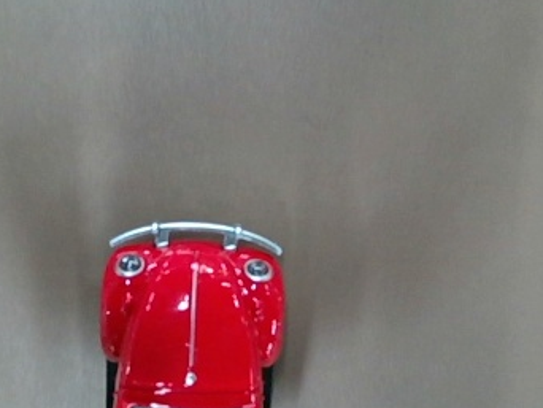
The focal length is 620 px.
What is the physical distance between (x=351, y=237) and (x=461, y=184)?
0.032 m

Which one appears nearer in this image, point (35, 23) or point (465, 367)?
point (35, 23)

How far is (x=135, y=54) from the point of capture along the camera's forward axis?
152 mm

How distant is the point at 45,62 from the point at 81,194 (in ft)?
0.112

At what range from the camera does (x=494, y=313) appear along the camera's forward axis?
171mm

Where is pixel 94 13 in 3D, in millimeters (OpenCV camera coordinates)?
(-44, -47, 150)

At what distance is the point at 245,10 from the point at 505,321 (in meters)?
0.108

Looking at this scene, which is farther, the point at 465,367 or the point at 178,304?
the point at 465,367

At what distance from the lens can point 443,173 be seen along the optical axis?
0.538ft

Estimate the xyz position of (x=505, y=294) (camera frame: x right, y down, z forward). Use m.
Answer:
(0.063, 0.025, 0.171)

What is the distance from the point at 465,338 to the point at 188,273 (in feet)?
0.271

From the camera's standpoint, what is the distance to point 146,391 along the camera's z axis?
13.2 cm

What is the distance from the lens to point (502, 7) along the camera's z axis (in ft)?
0.521

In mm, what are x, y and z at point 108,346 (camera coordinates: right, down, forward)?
(-39, 34, 143)

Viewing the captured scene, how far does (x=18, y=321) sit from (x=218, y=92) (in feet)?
0.265

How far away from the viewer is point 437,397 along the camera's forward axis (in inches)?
6.83

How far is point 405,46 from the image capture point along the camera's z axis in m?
0.158

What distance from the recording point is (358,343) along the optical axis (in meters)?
0.169

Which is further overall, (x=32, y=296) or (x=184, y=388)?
(x=32, y=296)

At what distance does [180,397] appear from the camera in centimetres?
13.2

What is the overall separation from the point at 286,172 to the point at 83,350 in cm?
7.3
